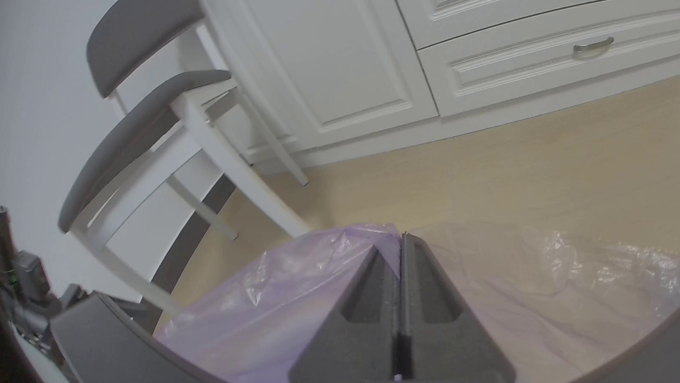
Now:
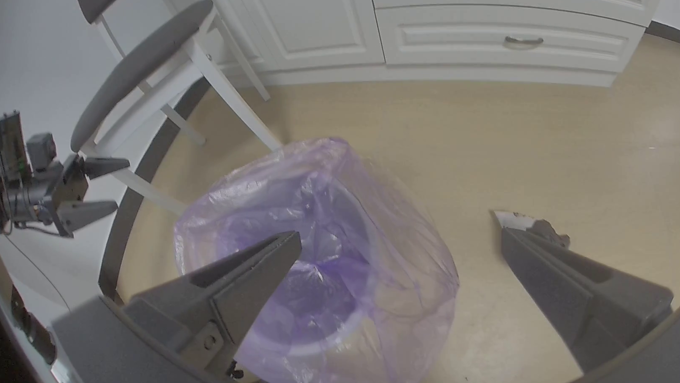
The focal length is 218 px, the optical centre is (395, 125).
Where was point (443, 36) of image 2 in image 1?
[504, 64]
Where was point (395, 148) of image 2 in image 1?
[480, 221]
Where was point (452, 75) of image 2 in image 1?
[521, 113]
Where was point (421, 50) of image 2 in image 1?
[481, 89]
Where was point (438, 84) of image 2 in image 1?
[507, 128]
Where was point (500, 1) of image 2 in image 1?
[557, 3]
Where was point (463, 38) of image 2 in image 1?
[527, 62]
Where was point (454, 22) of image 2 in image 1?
[513, 44]
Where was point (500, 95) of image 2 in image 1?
[584, 120]
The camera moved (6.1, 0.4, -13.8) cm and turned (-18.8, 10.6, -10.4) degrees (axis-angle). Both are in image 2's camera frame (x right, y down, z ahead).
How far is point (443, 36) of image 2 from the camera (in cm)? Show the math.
Match in image 1: (504, 64)
Lens distortion: too large to triangulate
Estimated depth ≈ 55.9 cm
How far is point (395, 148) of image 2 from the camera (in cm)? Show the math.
Match in image 1: (480, 221)
Lens distortion: too large to triangulate
Estimated depth ≈ 57.4 cm
